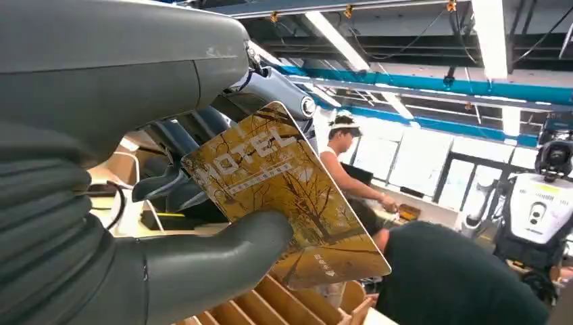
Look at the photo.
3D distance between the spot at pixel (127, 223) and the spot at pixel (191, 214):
23 centimeters.
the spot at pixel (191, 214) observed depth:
72 centimeters.
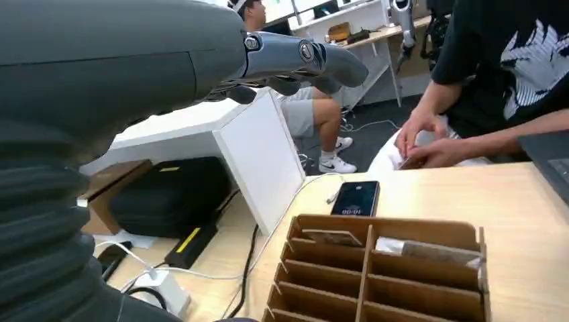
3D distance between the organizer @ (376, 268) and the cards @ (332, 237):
5 centimeters.
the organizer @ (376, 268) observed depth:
29 centimeters.
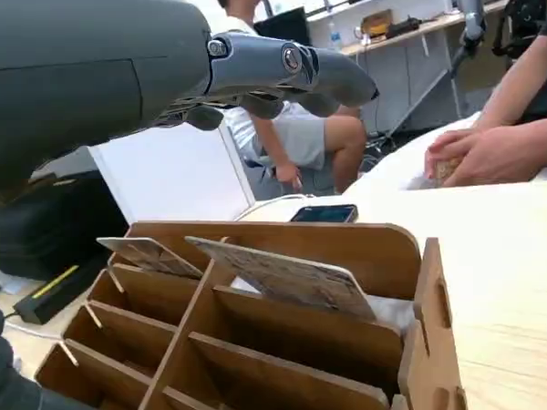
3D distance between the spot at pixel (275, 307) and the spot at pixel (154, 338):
7 centimeters.
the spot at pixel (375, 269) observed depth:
15 centimeters.
